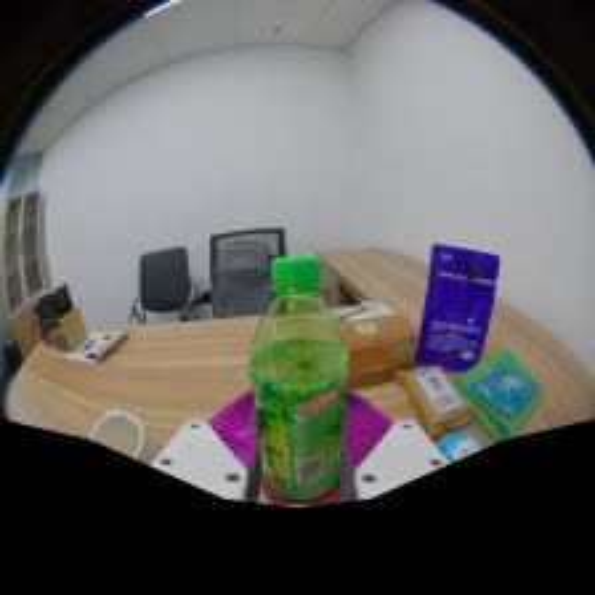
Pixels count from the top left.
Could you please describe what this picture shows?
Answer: The picture shows a wide-angle view of an office with pale walls, where a green-capped bottle stands in front of a desk holding a cup, several packets and a brown box, with two dark chairs behind it.
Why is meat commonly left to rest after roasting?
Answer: Resting allows the juices to redistribute, so that less liquid is lost when the meat is carved.
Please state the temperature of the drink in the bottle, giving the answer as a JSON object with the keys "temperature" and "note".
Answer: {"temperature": null, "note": "The temperature of the drink cannot be determined from the photo."}
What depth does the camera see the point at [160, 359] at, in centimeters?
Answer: 37.7
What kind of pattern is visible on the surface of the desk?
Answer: The surface of the desk shows a light brown wood-grain pattern.
